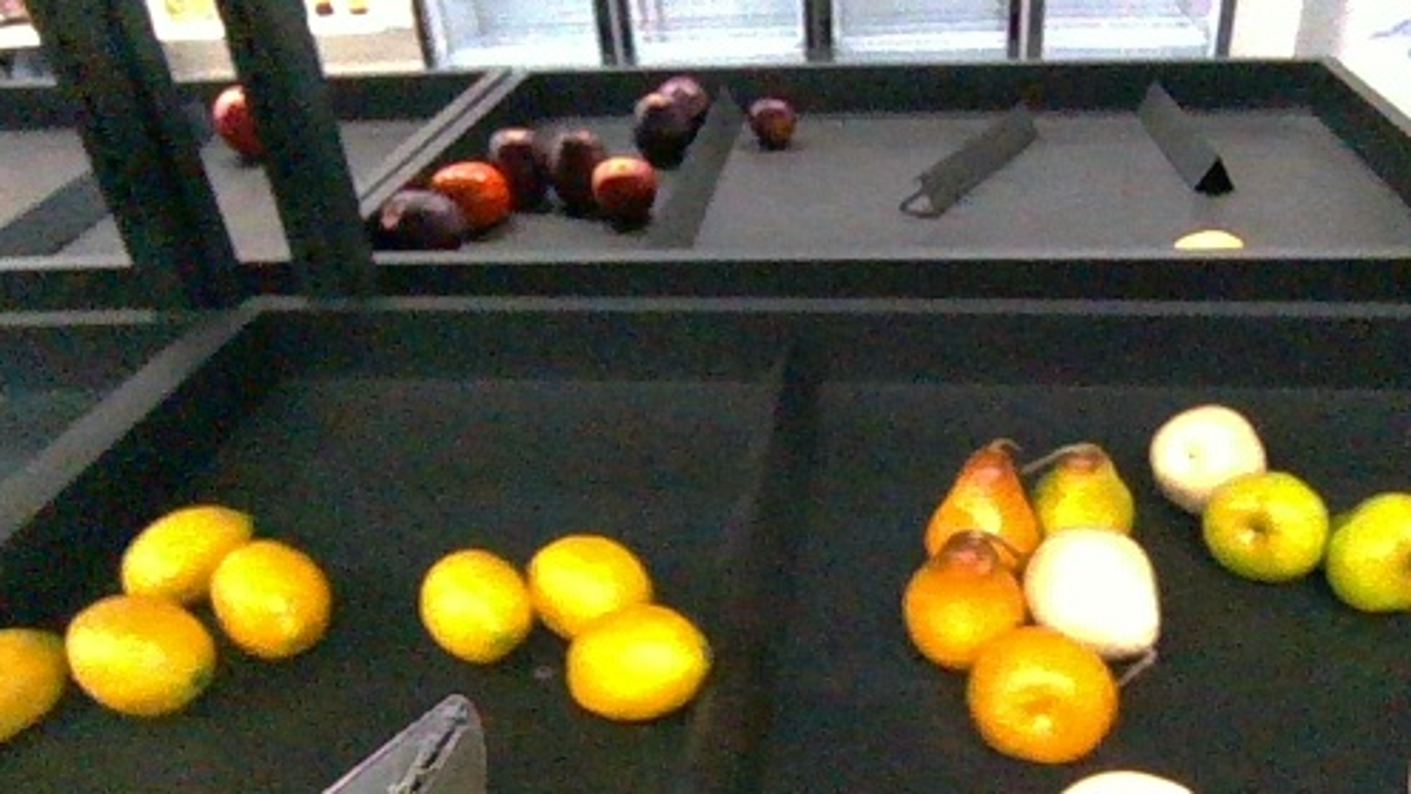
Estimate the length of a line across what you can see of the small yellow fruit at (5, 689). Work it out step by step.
True size ≈ 6.6 cm
Endpoints: (5, 630), (5, 738)
Apparent size = 738 − 630 = 108 px
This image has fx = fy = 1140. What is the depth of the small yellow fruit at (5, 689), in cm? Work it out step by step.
Distance from the camera = focal length × true size / apparent size = 1140 × 6.6 / 108 = 69.7 cm
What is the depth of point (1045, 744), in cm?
61.2
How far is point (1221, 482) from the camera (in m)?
0.776
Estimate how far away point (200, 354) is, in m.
0.914
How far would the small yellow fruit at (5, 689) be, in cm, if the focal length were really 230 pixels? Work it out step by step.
Distance from the camera = focal length × true size / apparent size = 230 × 6.6 / 108 = 14.1 cm
